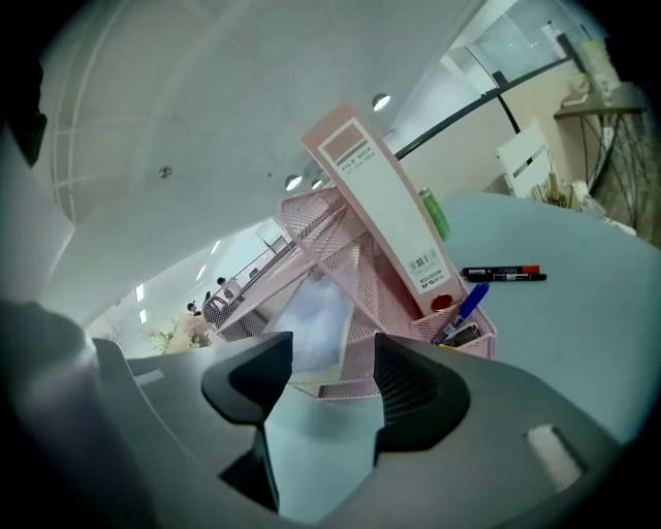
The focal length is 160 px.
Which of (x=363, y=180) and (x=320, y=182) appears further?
(x=320, y=182)

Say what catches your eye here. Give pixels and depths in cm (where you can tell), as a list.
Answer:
- organizer (362, 265)
- pink file box (386, 207): 13.5 cm

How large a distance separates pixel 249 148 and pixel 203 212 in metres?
1.788

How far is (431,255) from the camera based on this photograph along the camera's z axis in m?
0.148

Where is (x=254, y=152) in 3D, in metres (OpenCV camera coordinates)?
(-1.868, -2.562, 3.111)

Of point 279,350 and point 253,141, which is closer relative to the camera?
point 279,350

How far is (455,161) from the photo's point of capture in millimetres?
472

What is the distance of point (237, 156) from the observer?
9.121ft

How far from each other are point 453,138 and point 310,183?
6558 mm

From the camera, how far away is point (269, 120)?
2.704 m

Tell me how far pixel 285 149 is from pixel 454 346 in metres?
5.211

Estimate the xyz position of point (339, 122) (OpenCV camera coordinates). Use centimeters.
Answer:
(0.6, -11.7, 10.9)

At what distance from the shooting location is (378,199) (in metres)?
0.134

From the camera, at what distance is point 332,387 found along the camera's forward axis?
0.855 feet

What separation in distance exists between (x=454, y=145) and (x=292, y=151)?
503.9 centimetres

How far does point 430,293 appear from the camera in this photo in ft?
0.547

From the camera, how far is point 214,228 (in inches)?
111.78

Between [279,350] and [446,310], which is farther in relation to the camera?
[446,310]
